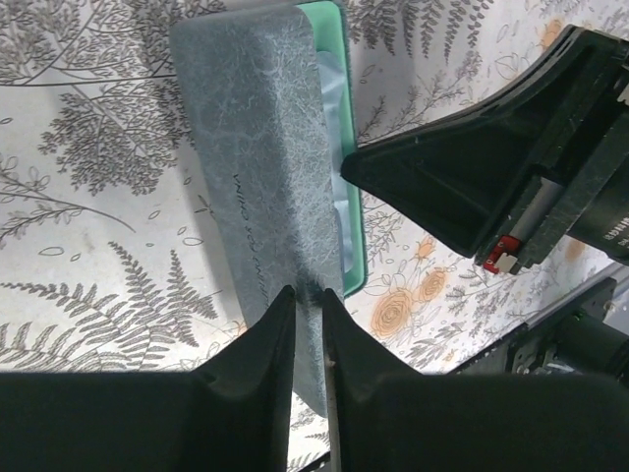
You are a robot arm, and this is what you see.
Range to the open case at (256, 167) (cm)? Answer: 13.5 cm.
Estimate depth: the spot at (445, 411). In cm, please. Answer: That's 3.2 cm.
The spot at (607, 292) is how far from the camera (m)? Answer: Approximately 0.518 m.
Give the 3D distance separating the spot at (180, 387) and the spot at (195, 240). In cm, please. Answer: Around 18.1 cm.
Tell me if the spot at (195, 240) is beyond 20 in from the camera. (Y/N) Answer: N.
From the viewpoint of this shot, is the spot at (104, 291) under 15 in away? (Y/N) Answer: Y.
